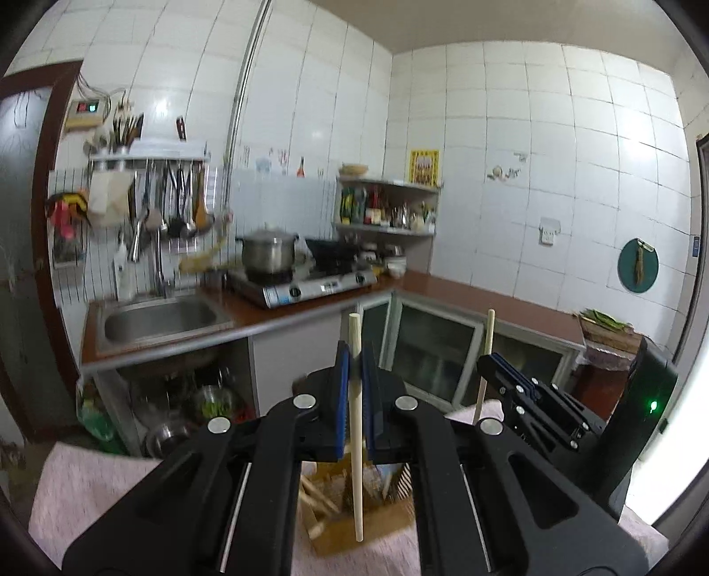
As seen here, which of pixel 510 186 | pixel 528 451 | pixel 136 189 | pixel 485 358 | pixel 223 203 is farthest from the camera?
pixel 510 186

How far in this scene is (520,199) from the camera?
1.495m

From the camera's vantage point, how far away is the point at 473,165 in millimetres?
1669

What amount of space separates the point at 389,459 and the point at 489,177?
1954 millimetres

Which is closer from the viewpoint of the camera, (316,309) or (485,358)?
(485,358)

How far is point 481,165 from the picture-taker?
5.355ft

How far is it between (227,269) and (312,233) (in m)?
0.689

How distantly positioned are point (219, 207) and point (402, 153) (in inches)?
58.41

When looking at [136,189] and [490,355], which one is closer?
[490,355]

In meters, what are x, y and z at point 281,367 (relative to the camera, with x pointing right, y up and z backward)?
(-0.320, -0.370, -1.127)

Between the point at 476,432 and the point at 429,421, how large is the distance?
1.4 cm

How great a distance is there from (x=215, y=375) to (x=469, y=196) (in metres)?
1.909

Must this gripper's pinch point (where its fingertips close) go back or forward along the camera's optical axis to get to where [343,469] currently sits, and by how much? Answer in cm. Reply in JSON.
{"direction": "forward", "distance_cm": 14.8}

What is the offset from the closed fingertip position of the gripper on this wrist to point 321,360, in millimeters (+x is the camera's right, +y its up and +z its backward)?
(-168, -360, -1209)

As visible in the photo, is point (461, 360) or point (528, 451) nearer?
point (528, 451)

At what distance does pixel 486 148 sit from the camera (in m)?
1.580

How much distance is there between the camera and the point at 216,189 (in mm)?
1191

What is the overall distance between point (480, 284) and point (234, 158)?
5.676 ft

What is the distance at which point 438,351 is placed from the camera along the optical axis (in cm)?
146.2

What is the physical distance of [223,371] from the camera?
1152 mm

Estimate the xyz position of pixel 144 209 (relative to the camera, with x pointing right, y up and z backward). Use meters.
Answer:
(-0.773, 0.267, -0.761)

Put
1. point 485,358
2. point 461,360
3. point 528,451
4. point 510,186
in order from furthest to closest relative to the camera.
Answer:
point 510,186, point 461,360, point 485,358, point 528,451

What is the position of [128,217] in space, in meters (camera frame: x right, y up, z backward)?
(-0.952, 0.274, -0.837)

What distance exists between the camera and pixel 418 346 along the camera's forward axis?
154.5 cm

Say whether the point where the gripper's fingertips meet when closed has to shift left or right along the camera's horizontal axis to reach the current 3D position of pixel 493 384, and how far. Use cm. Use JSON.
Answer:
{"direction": "right", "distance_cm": 10.6}

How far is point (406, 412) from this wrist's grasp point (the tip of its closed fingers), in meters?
0.060

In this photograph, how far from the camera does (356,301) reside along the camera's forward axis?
1.317 metres
